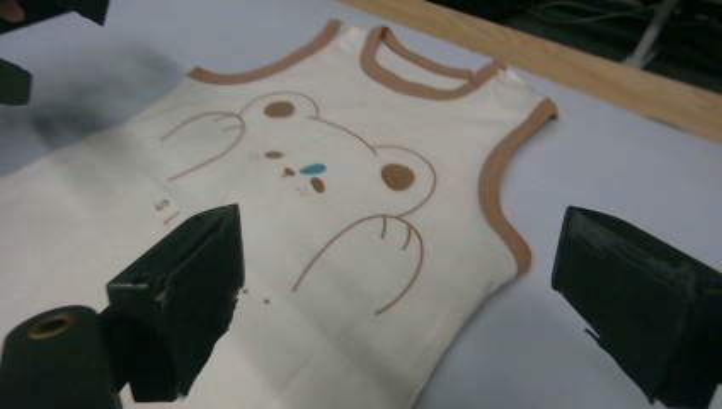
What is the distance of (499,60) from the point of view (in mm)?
350

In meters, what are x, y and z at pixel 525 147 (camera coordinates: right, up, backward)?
(0.107, 0.037, -0.239)

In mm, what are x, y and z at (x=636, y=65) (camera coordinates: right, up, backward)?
(1009, 507, -1345)

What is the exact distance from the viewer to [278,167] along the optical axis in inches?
9.33

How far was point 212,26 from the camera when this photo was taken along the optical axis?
0.38 meters

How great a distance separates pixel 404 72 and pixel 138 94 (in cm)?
21.8

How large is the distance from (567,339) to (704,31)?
198.6 centimetres

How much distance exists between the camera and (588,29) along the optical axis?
1.58 metres

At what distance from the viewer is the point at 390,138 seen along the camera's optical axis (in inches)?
9.86

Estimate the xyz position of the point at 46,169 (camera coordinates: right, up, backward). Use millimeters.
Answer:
(-212, 23, -248)

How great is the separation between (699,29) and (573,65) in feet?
5.66

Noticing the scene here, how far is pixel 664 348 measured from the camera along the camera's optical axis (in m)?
0.06

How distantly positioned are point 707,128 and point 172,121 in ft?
1.31

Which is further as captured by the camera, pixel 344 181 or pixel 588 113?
pixel 588 113

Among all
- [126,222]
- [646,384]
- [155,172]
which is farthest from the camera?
[155,172]

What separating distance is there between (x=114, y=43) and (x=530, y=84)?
1.272 feet

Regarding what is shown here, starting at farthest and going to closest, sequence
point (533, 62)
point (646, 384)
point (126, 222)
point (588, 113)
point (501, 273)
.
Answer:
1. point (533, 62)
2. point (588, 113)
3. point (126, 222)
4. point (501, 273)
5. point (646, 384)

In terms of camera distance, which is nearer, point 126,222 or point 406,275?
point 406,275

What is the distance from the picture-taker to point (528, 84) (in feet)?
0.91

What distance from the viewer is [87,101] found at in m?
0.30

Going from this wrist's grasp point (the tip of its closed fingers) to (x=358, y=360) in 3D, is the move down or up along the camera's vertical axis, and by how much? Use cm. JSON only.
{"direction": "down", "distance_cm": 6.1}

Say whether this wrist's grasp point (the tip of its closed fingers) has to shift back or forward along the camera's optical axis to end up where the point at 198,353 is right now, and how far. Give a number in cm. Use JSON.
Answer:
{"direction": "back", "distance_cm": 4.2}

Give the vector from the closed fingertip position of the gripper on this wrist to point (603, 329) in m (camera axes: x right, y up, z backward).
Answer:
(0.041, -0.019, 0.037)

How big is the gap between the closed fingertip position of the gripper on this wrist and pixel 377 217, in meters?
0.10

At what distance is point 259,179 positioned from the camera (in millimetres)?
231

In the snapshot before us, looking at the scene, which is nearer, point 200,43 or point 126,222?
point 126,222
